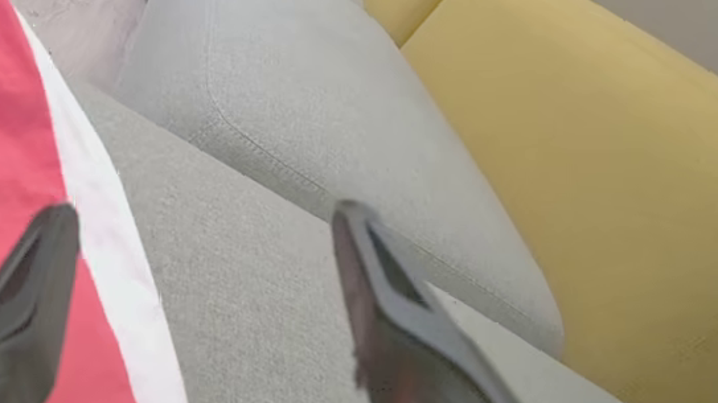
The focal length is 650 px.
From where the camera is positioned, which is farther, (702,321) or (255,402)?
(702,321)

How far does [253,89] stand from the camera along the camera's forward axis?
662 mm

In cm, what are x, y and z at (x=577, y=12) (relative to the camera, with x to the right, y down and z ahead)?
(39.6, -35.4, 131.1)

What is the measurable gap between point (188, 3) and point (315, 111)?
0.321m

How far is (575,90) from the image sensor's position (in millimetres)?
1148

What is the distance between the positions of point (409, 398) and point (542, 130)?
110.8cm

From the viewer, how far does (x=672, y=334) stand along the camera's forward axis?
82.7cm

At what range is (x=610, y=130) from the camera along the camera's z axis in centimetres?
104.3

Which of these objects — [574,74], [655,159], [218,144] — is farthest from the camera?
[574,74]

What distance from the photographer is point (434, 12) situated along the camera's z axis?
1682 millimetres

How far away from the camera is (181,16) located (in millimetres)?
842

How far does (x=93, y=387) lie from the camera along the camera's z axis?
16.0cm

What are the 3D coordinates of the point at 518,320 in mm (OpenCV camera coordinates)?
(171, 131, 785)

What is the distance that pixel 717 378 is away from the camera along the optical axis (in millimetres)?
821

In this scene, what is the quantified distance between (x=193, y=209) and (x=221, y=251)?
0.032 metres

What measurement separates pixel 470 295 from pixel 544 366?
182 mm

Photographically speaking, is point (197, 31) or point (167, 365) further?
point (197, 31)

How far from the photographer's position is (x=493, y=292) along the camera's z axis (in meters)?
0.765

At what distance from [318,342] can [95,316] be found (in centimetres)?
16.5

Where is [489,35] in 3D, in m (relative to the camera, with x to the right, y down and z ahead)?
(0.265, -0.350, 1.436)

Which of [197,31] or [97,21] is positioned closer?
[197,31]

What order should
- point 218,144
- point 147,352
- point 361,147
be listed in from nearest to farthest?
point 147,352
point 218,144
point 361,147
